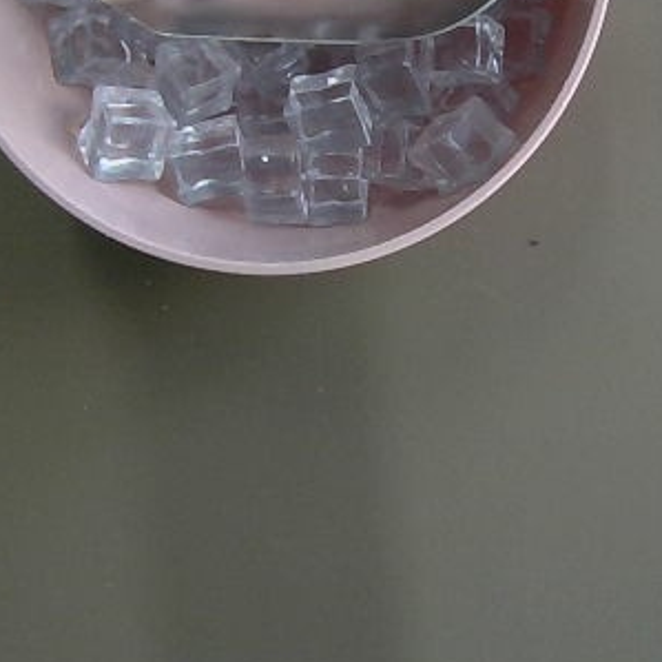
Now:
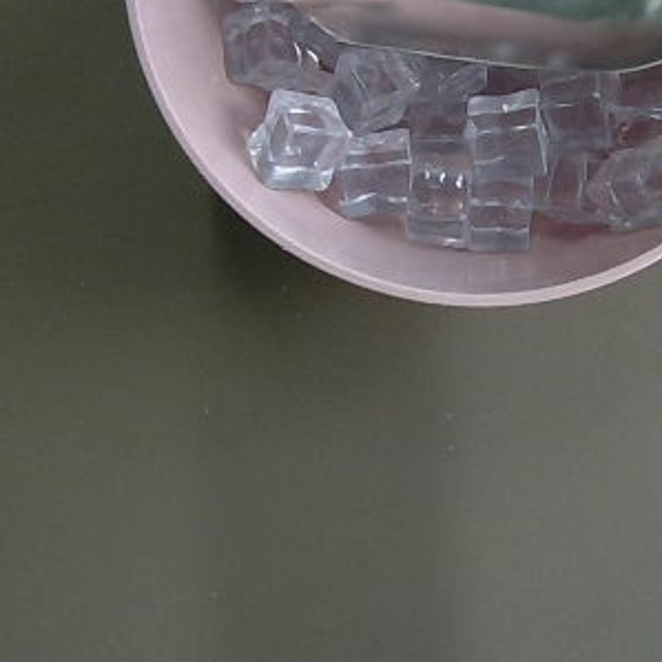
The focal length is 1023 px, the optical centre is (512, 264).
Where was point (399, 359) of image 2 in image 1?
[267, 340]
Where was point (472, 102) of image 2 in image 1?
[295, 82]
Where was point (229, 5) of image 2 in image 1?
[52, 10]
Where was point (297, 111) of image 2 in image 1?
[121, 105]
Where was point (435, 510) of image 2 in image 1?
[315, 482]
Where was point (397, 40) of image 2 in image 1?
[211, 28]
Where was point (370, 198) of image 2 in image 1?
[209, 183]
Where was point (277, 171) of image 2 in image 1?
[105, 164]
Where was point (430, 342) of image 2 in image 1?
[296, 320]
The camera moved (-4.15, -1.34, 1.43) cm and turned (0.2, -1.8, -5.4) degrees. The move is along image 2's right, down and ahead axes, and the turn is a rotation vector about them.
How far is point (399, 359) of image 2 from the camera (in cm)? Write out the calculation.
Match in image 1: (267, 340)
Lens distortion: small
Without the rotation = (267, 340) rotated by (-0.2, 1.8, 5.4) degrees = (294, 321)
Parallax in x = 294 - 399 = -105 px
Pixels from centre = 294 - 512 = -218 px
Depth = (focal length × move right - pixels from centre × move ahead) / parallax = (1023 × (-4.15) - (-218) × 1.43) / (-105) = (-4245.45 - (-311.74)) / (-105) = -3933.71 / (-105) = 37.5 cm
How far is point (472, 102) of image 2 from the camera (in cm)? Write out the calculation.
Match in image 1: (295, 82)
Lens distortion: small
Without the rotation = (295, 82) rotated by (-0.2, 1.8, 5.4) degrees = (346, 69)
Parallax in x = 346 - 472 = -126 px
Pixels from centre = 346 - 512 = -166 px
Depth = (focal length × move right - pixels from centre × move ahead) / parallax = (1023 × (-4.15) - (-166) × 1.43) / (-126) = (-4245.45 - (-237.38)) / (-126) = -4008.07 / (-126) = 31.8 cm
